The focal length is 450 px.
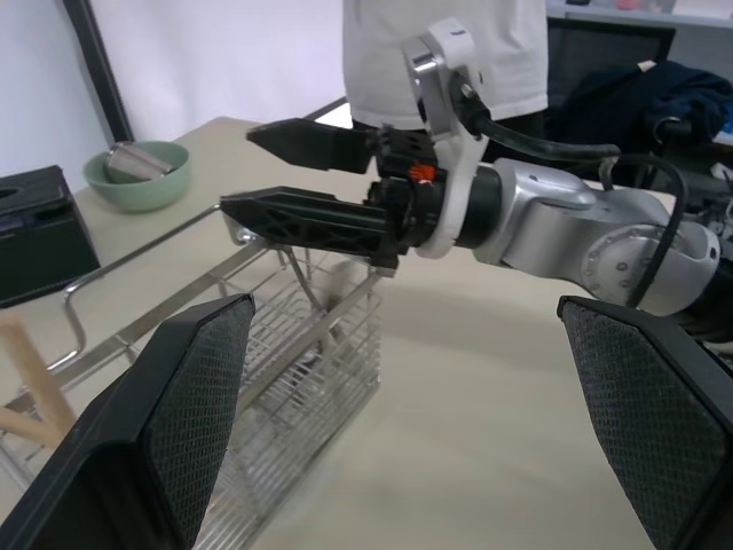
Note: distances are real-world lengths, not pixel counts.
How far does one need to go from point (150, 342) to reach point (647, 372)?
80 mm

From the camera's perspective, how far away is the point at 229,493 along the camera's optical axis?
0.927 feet

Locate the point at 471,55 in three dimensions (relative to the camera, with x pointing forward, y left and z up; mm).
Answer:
(201, -46, 98)

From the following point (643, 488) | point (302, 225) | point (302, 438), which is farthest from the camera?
point (302, 438)

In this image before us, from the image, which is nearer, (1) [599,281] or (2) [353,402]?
(1) [599,281]

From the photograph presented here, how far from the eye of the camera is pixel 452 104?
0.680ft

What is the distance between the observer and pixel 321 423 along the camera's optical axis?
1.076 ft

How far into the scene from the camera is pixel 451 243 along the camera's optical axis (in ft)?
0.798

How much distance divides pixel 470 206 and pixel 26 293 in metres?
0.461

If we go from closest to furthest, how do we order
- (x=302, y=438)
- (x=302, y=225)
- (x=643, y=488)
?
(x=643, y=488) < (x=302, y=225) < (x=302, y=438)

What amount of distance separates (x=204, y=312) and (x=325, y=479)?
26.0 centimetres

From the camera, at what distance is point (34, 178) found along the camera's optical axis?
1.598 ft

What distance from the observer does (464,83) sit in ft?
0.662

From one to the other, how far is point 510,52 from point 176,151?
59.2 cm

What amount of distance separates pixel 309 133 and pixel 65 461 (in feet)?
0.774

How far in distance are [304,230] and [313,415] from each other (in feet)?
0.519

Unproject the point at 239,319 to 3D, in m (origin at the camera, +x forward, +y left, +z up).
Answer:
(0.095, 0.027, -0.009)

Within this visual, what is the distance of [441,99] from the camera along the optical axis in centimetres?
20.8

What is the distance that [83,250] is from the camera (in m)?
0.471

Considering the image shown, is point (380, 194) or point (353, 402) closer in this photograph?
point (380, 194)

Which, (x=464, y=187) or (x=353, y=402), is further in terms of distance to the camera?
(x=353, y=402)

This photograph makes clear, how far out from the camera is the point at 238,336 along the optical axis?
9.3 cm

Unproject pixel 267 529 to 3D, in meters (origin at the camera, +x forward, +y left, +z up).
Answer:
(0.282, 0.062, -0.159)
